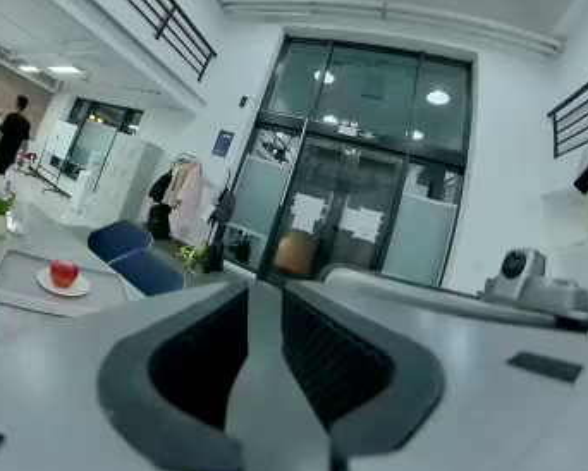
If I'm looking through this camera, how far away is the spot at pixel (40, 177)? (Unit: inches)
about 175.1 inches

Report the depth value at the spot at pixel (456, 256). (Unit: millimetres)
about 3466 millimetres

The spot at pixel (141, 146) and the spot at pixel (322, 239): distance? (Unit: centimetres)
about 341.2 centimetres

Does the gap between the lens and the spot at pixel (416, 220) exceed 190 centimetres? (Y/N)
Y

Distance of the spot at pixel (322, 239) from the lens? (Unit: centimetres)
about 409.3 centimetres

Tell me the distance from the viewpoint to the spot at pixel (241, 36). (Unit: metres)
about 3.948 metres

